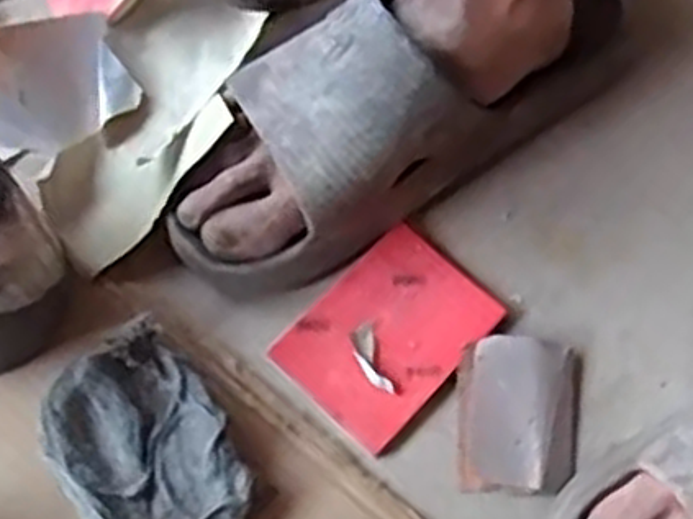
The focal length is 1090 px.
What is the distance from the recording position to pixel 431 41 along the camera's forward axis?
51.3 centimetres

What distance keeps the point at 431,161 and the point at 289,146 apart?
0.247 ft

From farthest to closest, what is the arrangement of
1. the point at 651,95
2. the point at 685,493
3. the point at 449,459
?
1. the point at 651,95
2. the point at 449,459
3. the point at 685,493

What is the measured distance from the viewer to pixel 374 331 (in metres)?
0.543

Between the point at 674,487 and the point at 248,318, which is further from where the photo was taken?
the point at 248,318

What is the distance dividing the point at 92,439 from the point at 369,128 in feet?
0.628

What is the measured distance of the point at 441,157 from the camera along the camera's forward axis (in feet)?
1.818

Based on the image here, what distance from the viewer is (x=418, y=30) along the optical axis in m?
0.518

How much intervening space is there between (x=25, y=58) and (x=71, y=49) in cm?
2.4

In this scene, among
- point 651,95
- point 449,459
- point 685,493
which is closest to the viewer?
point 685,493

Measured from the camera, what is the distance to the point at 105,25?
0.570 meters

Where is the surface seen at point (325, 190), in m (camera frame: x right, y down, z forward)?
(-0.010, -0.033, 0.523)

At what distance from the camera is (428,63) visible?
50.6 centimetres

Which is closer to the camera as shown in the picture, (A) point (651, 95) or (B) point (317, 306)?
(B) point (317, 306)

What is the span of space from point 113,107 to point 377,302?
162 millimetres

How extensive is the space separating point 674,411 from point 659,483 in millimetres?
53

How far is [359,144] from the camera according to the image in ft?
1.695

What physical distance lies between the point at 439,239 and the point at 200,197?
0.408 feet

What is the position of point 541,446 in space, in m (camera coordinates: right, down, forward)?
(0.093, 0.089, 0.522)

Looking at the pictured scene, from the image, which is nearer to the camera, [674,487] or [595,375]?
[674,487]

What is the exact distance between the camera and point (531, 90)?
57.2 centimetres

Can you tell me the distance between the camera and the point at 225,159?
0.542 meters

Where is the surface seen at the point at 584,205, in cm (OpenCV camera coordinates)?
(12.7, -2.9, 57.8)
